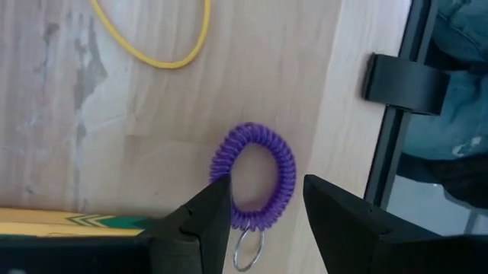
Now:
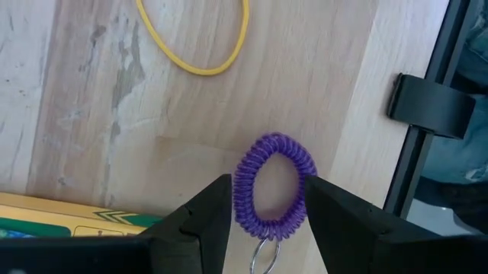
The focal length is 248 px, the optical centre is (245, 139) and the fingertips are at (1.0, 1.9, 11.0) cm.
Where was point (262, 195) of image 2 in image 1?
[240, 186]
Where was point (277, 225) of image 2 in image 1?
[258, 216]
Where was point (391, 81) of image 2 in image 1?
[364, 62]
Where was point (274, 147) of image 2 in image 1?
[247, 137]
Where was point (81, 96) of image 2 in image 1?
[40, 99]
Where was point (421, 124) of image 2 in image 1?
[397, 103]
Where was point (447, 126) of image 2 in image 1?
[424, 104]
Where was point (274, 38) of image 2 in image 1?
[239, 26]
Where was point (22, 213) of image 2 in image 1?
out of view
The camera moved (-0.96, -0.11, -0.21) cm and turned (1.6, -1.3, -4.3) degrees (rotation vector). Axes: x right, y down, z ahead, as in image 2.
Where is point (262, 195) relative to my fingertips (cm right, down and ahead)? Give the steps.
Same point in image 1: (240, 186)
Lens distortion: small
Corrected for the turn = (240, 186) rotated by (-1.6, 1.3, 4.3) degrees = (242, 193)
Disparity in x = 242 − 262 = -20 px
Pixels from centre = 242 − 245 = -3 px
Depth = (focal length × move right − pixels from centre × move ahead) ÷ disparity = (248 × (-0.96) − (-3) × (-0.21)) ÷ (-20) = (-238.08 − 0.63) ÷ (-20) = -238.71 ÷ (-20) = 11.9 cm
Right of the camera = (x − centre x) × depth ÷ focal length = (262 − 245) × 11.9 ÷ 248 = 0.8 cm
Down from the camera = (y − centre y) × depth ÷ focal length = (195 − 139) × 11.9 ÷ 248 = 2.7 cm
From the fingertips = (right, down, depth) − fingertips = (0.8, 2.7, 11.9) − (1.0, 1.9, 11.0) = (-0.2, 0.8, 0.9) cm
If I closed now, would that point be between the fingertips? maybe
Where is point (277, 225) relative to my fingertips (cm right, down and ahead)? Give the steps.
Same point in image 1: (258, 216)
Lens distortion: small
Corrected for the turn = (258, 216) rotated by (-1.6, 1.3, 4.3) degrees = (258, 225)
Disparity in x = 258 − 277 = -19 px
Pixels from centre = 258 − 245 = 13 px
Depth = (focal length × move right − pixels from centre × move ahead) ÷ disparity = (248 × (-0.96) − 13 × (-0.21)) ÷ (-19) = (-238.08 − (-2.73)) ÷ (-19) = -235.35 ÷ (-19) = 12.4 cm
Right of the camera = (x − centre x) × depth ÷ focal length = (277 − 245) × 12.4 ÷ 248 = 1.6 cm
Down from the camera = (y − centre y) × depth ÷ focal length = (225 − 139) × 12.4 ÷ 248 = 4.3 cm
From the fingertips = (right, down, depth) − fingertips = (1.6, 4.3, 12.4) − (1.0, 1.9, 11.0) = (0.6, 2.4, 1.4) cm
If I closed now, would that point be between the fingertips? no
